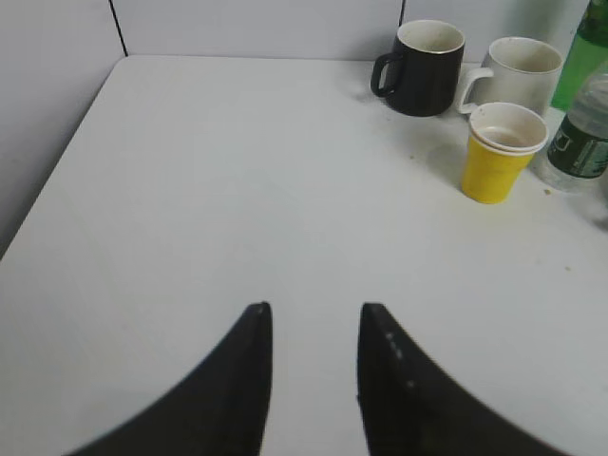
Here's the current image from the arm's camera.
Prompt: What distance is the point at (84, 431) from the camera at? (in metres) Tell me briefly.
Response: Its depth is about 0.332 m.

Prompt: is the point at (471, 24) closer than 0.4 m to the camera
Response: No.

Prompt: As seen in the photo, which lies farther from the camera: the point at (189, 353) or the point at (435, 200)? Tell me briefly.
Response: The point at (435, 200) is deeper.

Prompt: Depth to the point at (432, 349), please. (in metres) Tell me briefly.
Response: Its depth is about 0.378 m.

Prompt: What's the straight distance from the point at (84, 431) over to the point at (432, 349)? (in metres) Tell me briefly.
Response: Close to 0.266 m.

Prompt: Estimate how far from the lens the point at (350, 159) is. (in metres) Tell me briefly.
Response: It's about 0.532 m away.

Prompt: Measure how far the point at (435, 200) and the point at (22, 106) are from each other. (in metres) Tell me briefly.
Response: About 0.461 m apart.

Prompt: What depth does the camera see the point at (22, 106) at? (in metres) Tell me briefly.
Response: 0.519 m or so.

